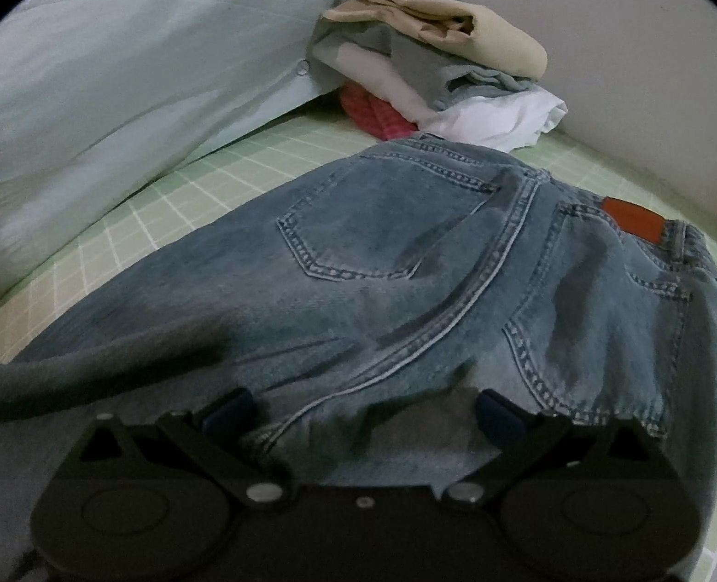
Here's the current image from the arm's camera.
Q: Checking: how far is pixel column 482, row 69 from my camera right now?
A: The camera is separated from pixel column 482, row 69 by 0.301 m.
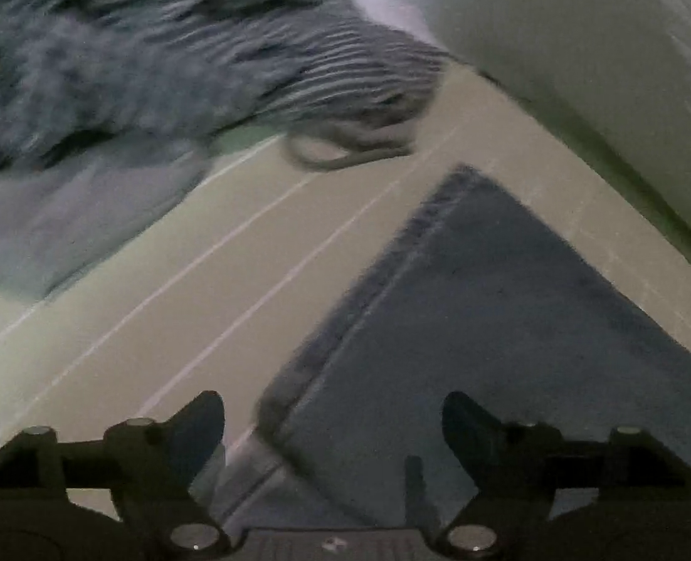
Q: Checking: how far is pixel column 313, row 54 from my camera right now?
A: The camera is separated from pixel column 313, row 54 by 0.286 m.
